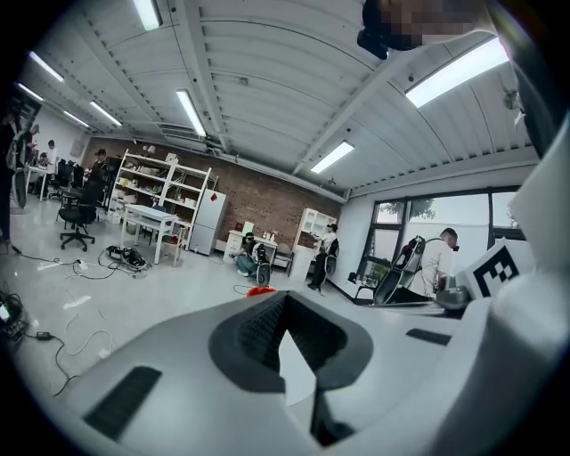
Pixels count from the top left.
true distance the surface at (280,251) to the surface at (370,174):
9.4 ft
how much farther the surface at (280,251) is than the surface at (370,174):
3.2 ft
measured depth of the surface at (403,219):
7.2 ft
